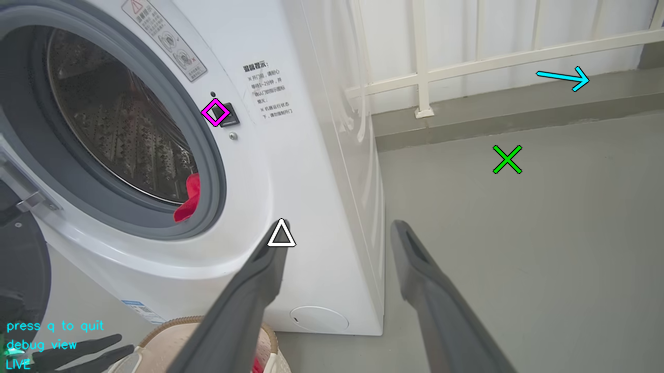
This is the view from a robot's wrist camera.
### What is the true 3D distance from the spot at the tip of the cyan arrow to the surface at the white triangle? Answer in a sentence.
As the crow flies, the spot at the tip of the cyan arrow to the surface at the white triangle is 51.2 inches.

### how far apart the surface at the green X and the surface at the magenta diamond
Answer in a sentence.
Going straight from the surface at the green X to the surface at the magenta diamond covers 33.3 inches.

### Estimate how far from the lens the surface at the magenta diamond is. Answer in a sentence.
The distance from the camera to the surface at the magenta diamond comes out to 9.8 inches.

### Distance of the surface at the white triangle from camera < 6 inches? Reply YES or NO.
YES.

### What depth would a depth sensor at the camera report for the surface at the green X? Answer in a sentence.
The surface at the green X appears at a camera distance of 30.6 inches.

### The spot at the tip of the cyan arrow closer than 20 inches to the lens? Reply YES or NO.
NO.

